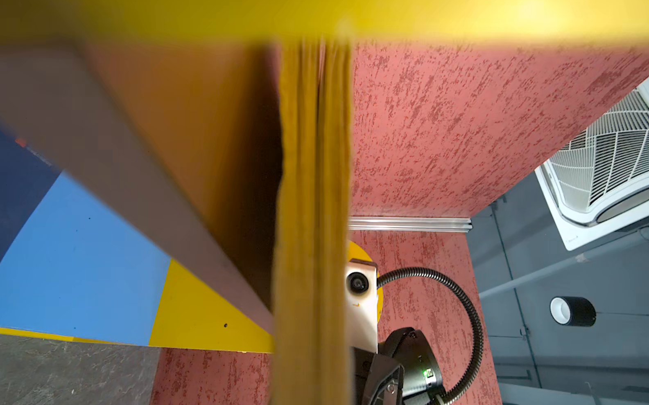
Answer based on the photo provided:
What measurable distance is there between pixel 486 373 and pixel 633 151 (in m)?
1.610

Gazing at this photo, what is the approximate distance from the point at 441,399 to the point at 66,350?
58.4 cm

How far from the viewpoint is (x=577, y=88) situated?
1.589 feet

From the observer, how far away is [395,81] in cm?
47.1

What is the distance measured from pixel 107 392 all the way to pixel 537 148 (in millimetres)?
1011

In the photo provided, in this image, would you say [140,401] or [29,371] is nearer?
[29,371]

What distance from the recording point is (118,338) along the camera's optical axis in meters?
0.370

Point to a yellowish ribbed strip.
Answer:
[314,221]

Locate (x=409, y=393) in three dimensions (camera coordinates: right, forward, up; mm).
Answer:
(91, 301, -194)

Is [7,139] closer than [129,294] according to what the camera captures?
Yes

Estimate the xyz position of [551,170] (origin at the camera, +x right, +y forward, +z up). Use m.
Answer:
(1.597, 2.091, 0.207)

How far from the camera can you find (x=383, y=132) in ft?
1.902

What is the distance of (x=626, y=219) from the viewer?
1.650 meters

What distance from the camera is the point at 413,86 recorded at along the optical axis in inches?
19.00

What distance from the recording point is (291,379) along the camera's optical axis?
6.5 cm

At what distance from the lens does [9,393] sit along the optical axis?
34.7 cm

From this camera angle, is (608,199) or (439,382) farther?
(608,199)

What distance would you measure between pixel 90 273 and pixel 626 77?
813 millimetres
